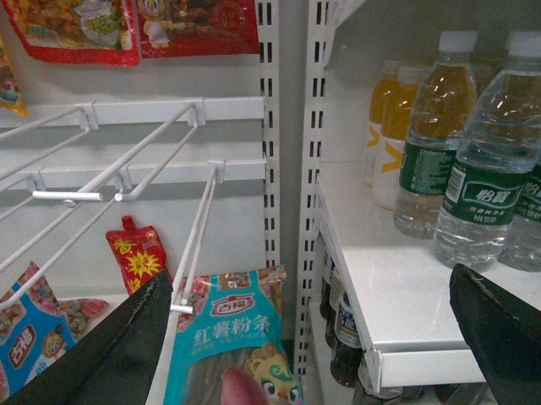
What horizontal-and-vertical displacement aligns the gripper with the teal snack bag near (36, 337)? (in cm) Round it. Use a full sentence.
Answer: For the TCP to aim directly at the teal snack bag near (36, 337), the required in-plane correction is 29 centimetres left and 25 centimetres down.
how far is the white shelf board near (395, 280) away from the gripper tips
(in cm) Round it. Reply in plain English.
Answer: Distance from the fingertips to the white shelf board near (395, 280): 28 centimetres.
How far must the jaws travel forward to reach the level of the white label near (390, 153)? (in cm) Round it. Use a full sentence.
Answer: Along the tool axis, the white label near (390, 153) sits beyond the tool tip by 34 centimetres.
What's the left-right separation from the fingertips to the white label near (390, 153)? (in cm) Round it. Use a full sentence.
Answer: The lateral move that lines the hand up with the white label near (390, 153) is 14 centimetres right.
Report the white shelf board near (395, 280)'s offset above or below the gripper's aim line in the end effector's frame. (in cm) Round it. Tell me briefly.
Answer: It's 17 centimetres down.
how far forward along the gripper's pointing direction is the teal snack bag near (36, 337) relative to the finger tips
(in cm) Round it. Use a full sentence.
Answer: Projected onto the approach axis, the distance from the fingertips to the teal snack bag near (36, 337) comes to 19 centimetres.
